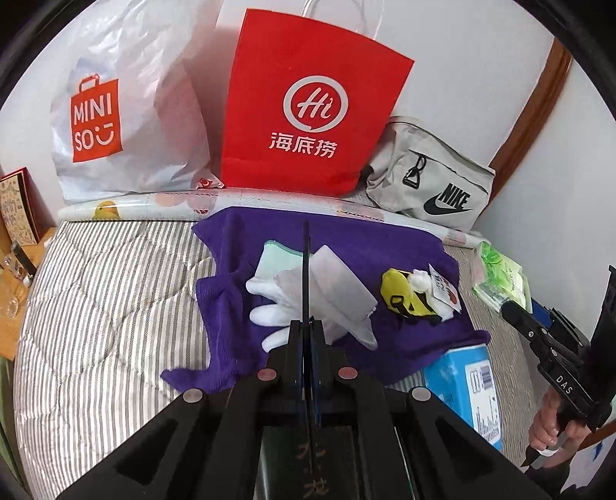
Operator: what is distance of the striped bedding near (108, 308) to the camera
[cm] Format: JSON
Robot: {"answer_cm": 19.0}
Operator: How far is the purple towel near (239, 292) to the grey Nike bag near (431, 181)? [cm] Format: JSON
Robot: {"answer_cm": 37.0}
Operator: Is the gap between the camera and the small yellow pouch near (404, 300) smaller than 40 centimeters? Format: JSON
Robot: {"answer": true}
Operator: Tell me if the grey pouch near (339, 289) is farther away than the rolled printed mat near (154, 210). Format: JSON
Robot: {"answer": false}
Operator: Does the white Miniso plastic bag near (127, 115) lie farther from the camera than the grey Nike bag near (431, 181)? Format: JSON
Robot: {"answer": false}
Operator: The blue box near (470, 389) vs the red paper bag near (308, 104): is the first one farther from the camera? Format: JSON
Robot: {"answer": false}
